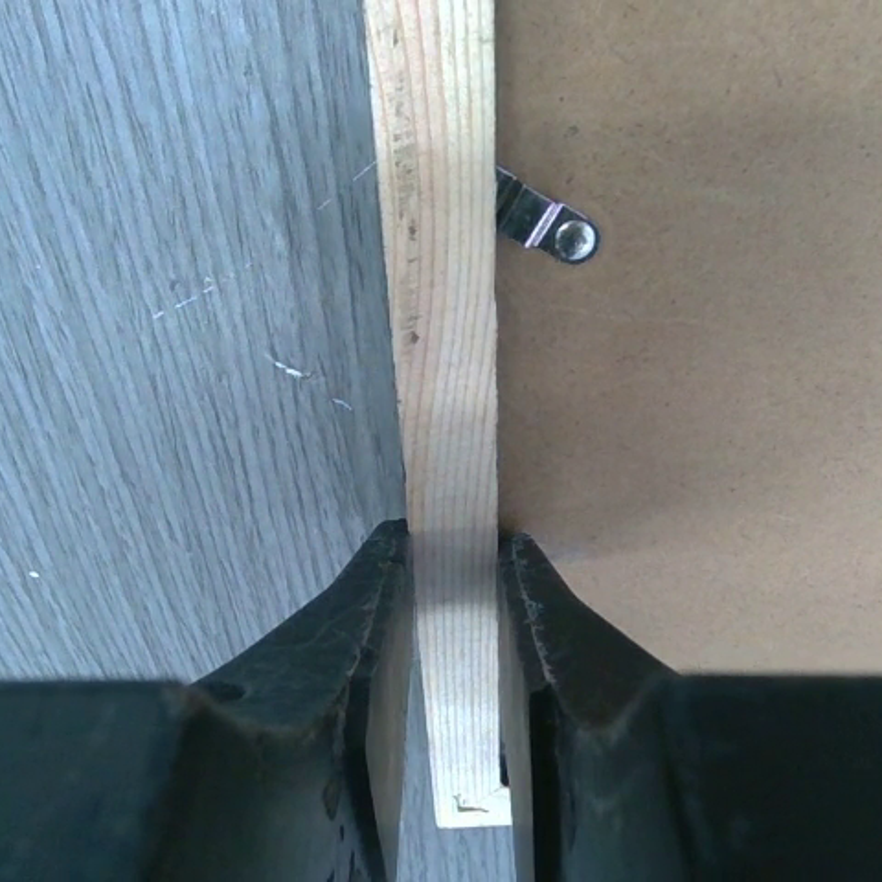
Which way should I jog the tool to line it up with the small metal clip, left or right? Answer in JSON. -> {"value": "right"}
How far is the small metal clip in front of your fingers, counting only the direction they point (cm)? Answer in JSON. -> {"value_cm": 1.8}
